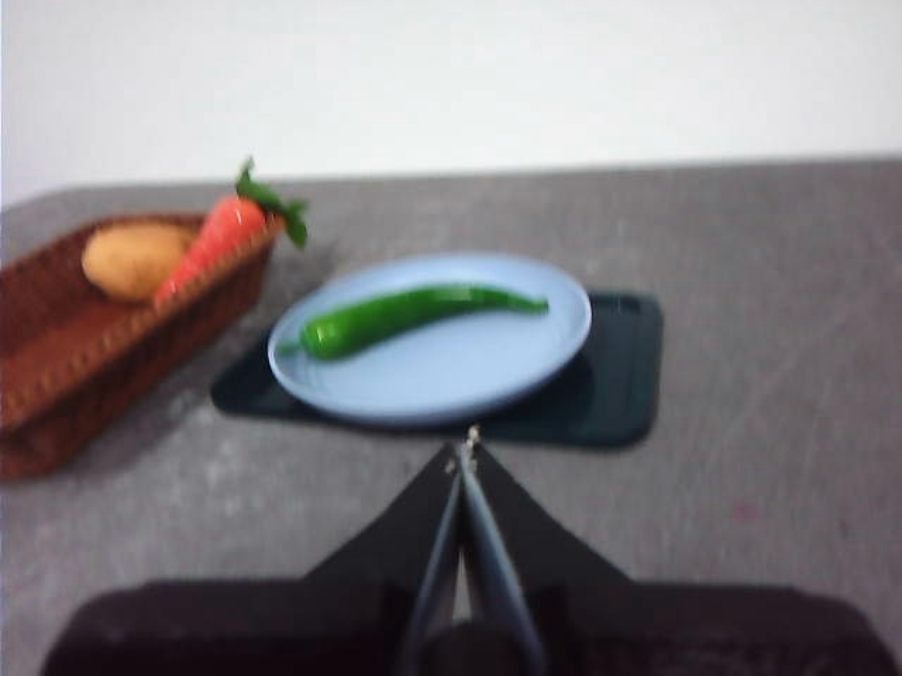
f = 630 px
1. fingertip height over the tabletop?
Roughly 13.1 centimetres.
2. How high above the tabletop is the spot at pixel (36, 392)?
Roughly 6.3 centimetres.
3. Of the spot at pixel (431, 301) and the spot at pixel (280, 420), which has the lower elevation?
The spot at pixel (280, 420).
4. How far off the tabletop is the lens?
Roughly 21.9 centimetres.
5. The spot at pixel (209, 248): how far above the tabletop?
Roughly 6.0 centimetres.
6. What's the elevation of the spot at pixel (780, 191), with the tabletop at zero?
Roughly 0.0 centimetres.
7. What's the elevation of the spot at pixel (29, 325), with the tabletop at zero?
Roughly 2.2 centimetres.
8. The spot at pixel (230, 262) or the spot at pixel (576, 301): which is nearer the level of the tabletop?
The spot at pixel (576, 301).
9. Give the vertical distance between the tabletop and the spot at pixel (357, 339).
Roughly 1.9 centimetres.
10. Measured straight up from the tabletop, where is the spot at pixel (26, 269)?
Roughly 5.7 centimetres.
